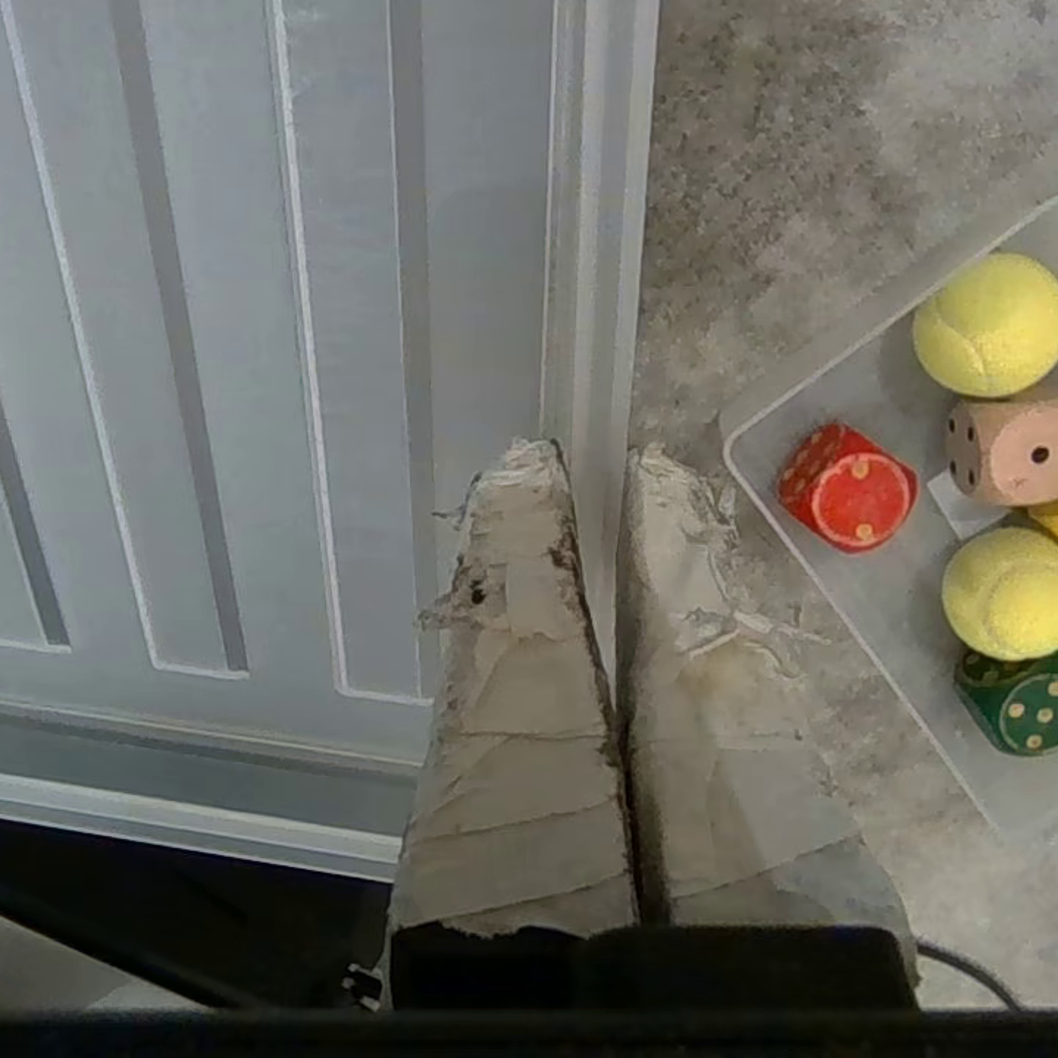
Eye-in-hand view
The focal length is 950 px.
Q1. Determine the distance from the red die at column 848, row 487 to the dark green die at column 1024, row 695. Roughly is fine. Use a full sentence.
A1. The real-world distance between the red die at column 848, row 487 and the dark green die at column 1024, row 695 is approximately 15 cm.

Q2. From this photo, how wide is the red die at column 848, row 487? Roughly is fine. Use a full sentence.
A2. Edge to edge, the red die at column 848, row 487 spans 6 cm.

